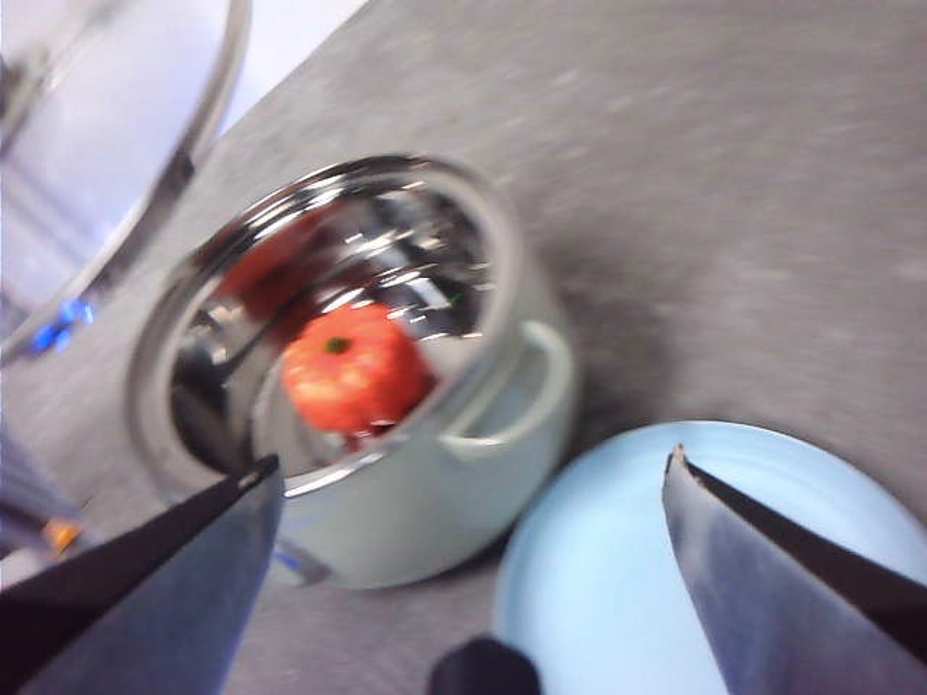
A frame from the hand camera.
the pumpkin lateral displacement relative to the gripper - 6.7 cm left.
the steamer relative offset (hand frame) - 2.6 cm left, then 10.2 cm down, then 14.3 cm forward.
TCP approach distance the pumpkin - 21.4 cm.
